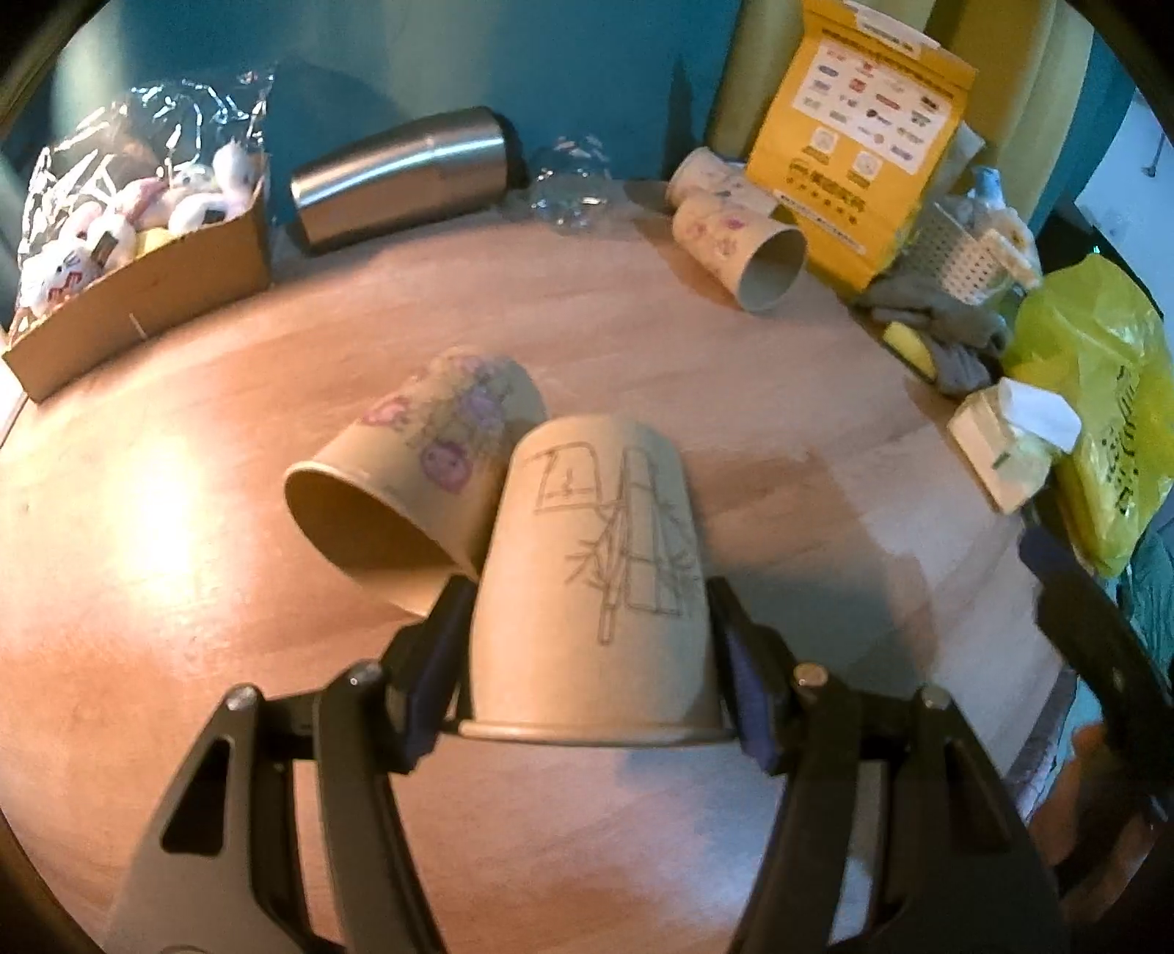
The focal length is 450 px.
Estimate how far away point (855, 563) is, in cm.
20.2
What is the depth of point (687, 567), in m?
0.103
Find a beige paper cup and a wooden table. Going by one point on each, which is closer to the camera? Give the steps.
Beige paper cup: pixel (593, 572), depth ≈ 9.2 cm
Wooden table: pixel (660, 352), depth ≈ 25.2 cm
Comparison: 9.2 < 25.2
Answer: beige paper cup
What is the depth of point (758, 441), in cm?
23.1
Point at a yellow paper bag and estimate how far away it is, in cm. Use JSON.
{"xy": [858, 140], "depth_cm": 23.0}
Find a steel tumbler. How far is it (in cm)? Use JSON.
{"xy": [403, 177], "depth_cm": 23.5}
